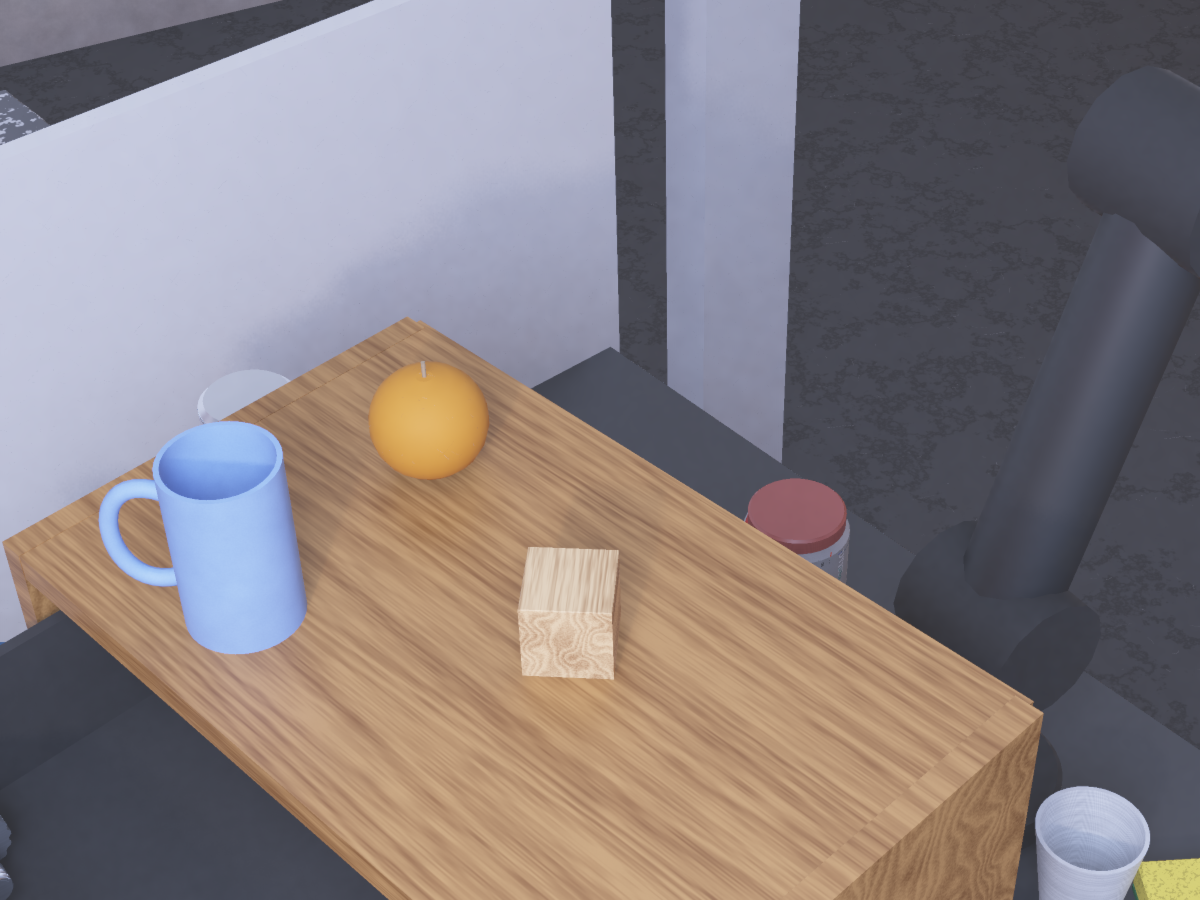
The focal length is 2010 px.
**Question:** I want to know how far the mug near (221, 539) is from the camera. No need to be exact. Say it as you would aloud.
**Answer:** one hundred two centimetres

**Question:** What's the distance from my viewpoint to the block near (570, 613)? No need to be exact. Say it as you would aloud.
**Answer:** one hundred two centimetres

**Question:** The cup near (1089, 844) nearer to the lens than point (1162, 718)? Reply YES or NO.
**Answer:** YES

**Question:** How much extra depth does point (875, 236) have over point (466, 786)? No need to be exact. Say it as you would aloud.
**Answer:** two hundred seventy-five centimetres

**Question:** Find the depth of point (40, 31). No need to be exact. Say it as you would aloud.
**Answer:** four hundred thirty-four centimetres

